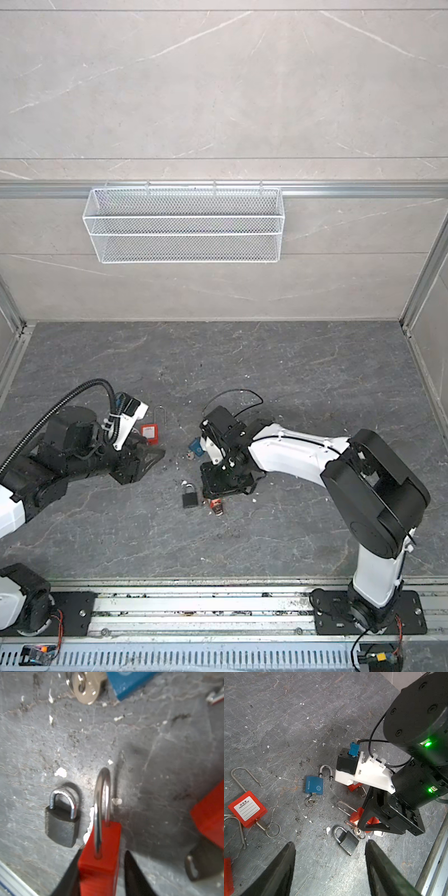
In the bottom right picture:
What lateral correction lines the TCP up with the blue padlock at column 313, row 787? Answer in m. left: 0.032 metres
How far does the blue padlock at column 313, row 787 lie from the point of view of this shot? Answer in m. 0.262 metres
